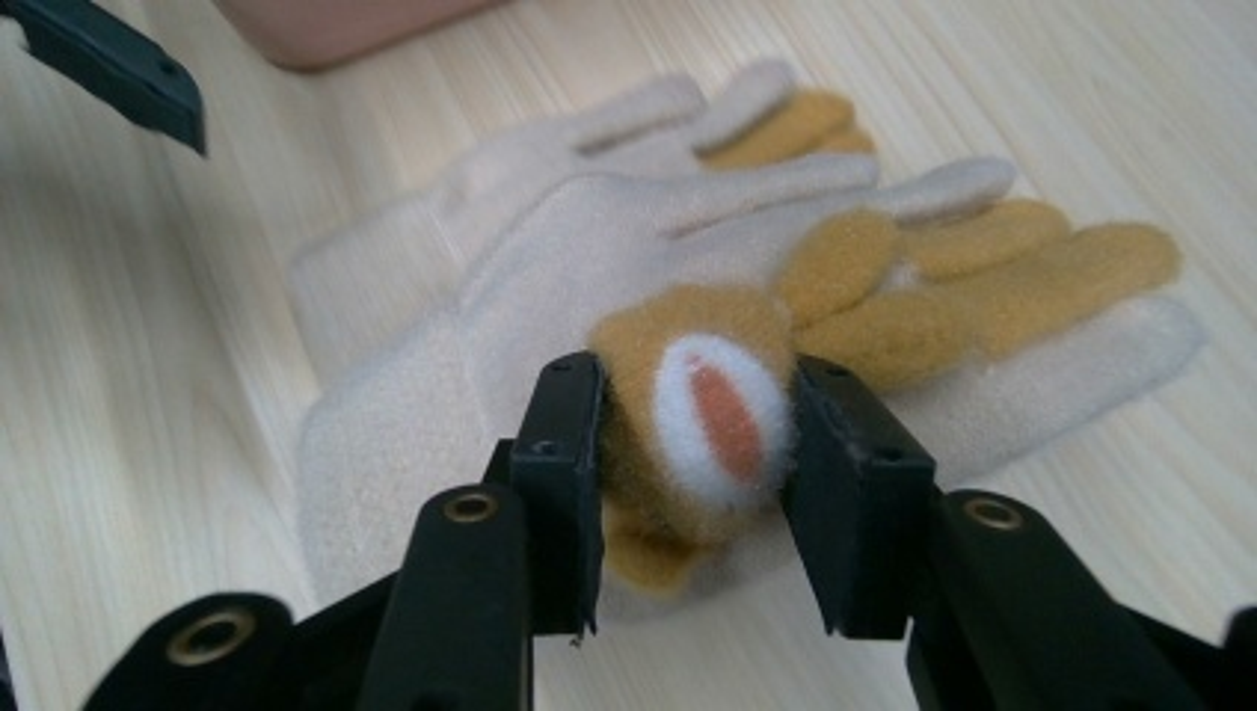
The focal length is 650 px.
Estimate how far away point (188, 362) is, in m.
0.21
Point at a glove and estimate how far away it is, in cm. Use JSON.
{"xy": [644, 134], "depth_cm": 23.6}
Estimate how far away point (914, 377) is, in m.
0.10
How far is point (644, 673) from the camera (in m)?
0.19
